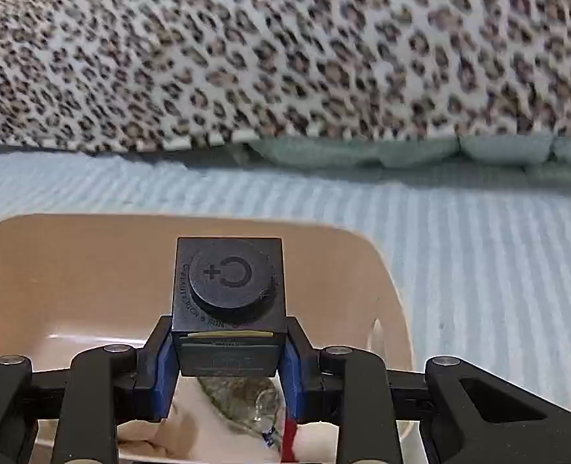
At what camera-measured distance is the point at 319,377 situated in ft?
0.330

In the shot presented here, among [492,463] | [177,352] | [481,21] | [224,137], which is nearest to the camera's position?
[492,463]

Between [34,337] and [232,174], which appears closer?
[34,337]

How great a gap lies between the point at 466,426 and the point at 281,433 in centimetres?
27.0

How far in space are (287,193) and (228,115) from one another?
0.138m

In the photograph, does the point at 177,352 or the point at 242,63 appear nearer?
the point at 177,352

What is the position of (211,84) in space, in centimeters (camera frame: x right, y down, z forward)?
(-9.9, -20.0, 64.2)

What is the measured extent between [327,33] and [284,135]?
0.153 m

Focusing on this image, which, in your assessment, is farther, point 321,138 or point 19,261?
point 321,138

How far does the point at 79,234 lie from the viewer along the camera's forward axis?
0.362 metres

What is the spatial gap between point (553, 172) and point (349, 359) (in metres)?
0.702

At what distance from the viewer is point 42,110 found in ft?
2.367

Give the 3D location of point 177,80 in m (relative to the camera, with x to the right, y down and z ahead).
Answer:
(-0.147, -0.211, 0.647)

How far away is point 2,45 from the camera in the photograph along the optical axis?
71.6 cm

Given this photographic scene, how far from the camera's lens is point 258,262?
5.09 inches

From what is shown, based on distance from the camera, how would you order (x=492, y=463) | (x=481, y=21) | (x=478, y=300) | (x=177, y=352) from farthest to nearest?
(x=481, y=21) > (x=478, y=300) > (x=177, y=352) > (x=492, y=463)

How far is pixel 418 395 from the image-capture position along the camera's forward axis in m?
0.090

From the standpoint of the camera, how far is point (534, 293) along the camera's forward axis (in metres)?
0.443

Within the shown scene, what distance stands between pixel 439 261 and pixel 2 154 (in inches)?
29.18

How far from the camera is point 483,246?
521 millimetres

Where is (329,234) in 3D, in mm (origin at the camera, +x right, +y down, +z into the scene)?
(32, 2, 356)

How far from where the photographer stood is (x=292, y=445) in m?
0.290

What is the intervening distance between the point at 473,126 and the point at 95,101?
54.8 centimetres
